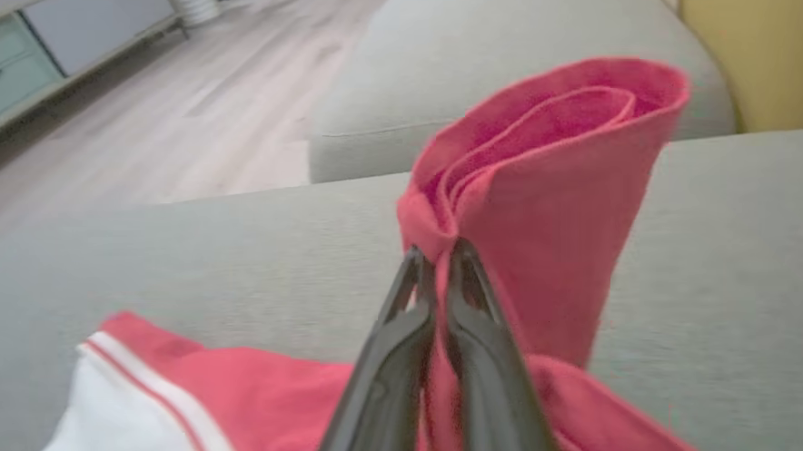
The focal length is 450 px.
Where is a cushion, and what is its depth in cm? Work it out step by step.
Location: (530, 2)
Edges: (344, 64), (683, 25)
Span in pixels = √((683 − 344)² + (64 − 25)²) = 341 px
Physical span ≈ 51.6 cm
Depth = focal length × physical span / span in pixels = 450 × 51.6 / 341 = 68.1 cm
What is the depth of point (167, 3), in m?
2.677
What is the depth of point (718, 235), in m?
0.273
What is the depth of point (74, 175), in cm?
154.5
